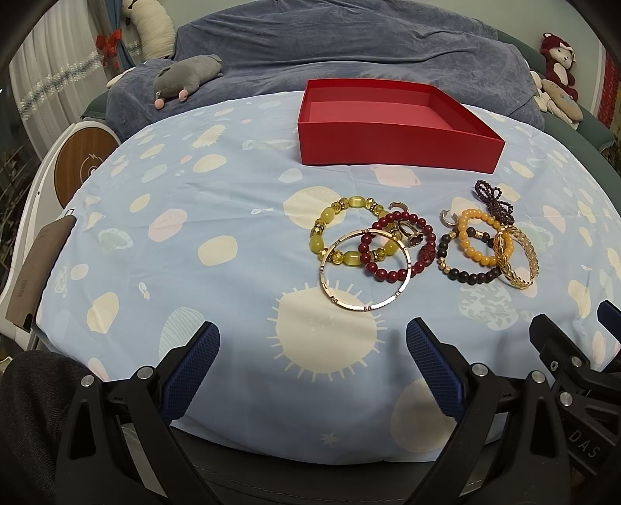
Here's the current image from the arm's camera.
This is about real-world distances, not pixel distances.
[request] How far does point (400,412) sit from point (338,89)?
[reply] approximately 46.1 cm
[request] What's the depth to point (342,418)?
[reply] approximately 10.3 cm
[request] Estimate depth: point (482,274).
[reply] approximately 14.3 cm
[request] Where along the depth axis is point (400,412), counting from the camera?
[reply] approximately 10.1 cm
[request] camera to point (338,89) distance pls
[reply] approximately 35.9 cm
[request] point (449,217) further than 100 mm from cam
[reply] yes
